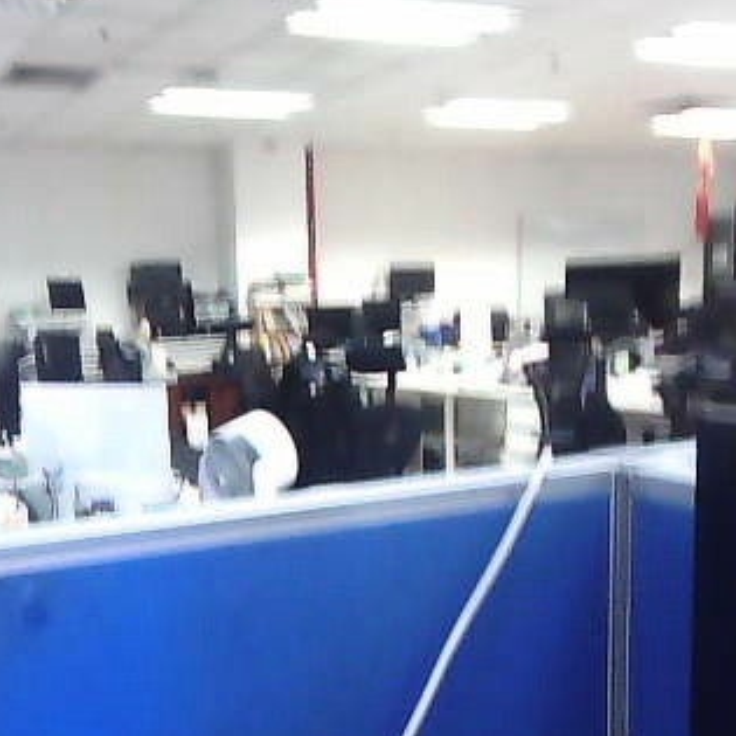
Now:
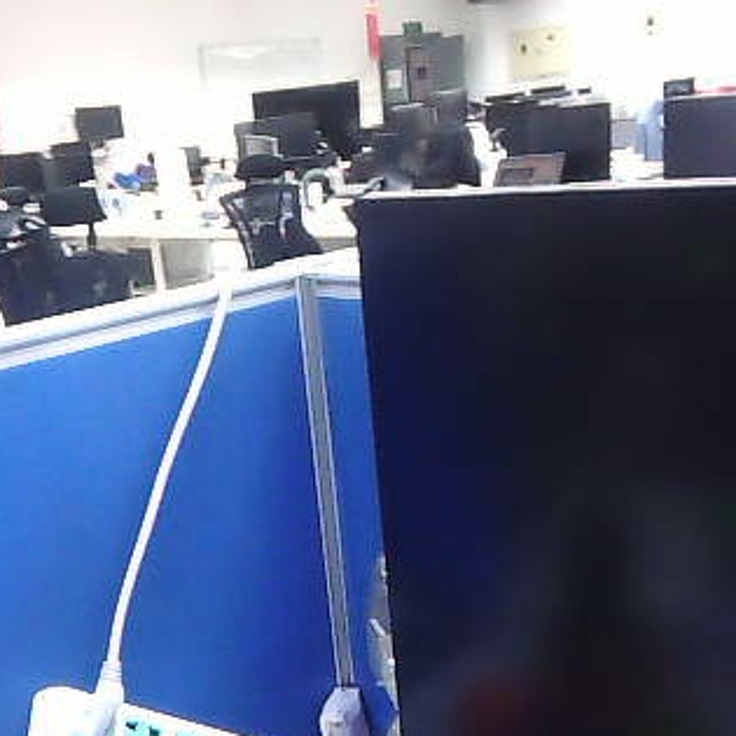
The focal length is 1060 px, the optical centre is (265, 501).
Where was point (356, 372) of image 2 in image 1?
[666, 576]
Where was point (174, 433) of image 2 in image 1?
[463, 613]
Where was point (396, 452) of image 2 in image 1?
[714, 682]
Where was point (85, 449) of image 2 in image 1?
[372, 618]
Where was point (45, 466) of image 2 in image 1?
[331, 629]
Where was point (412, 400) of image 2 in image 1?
out of view
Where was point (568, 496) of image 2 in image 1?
out of view
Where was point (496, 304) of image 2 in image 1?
out of view
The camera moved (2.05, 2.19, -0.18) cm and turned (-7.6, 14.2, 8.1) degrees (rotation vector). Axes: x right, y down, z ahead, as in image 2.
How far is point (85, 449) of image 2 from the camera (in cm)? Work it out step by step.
Same point in image 1: (372, 618)
Lens distortion: small
With the camera's turn undone = (372, 618) rotated by (7.6, -14.2, -8.1) degrees = (114, 479)
Shift in y = 479 − 449 = 30 px
Pixels from centre = 479 − 501 = -22 px
Depth = (focal length × move down − pixels from centre × move ahead) ÷ shift = (1060 × 2.19 − (-22) × (-0.18)) ÷ 30 = (2321.4 − 3.96) ÷ 30 = 2317.44 ÷ 30 = 77.2 cm
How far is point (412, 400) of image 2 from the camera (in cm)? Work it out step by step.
Same point in image 1: out of view, so can't triangulate
Estimated depth ≈ 57.8 cm
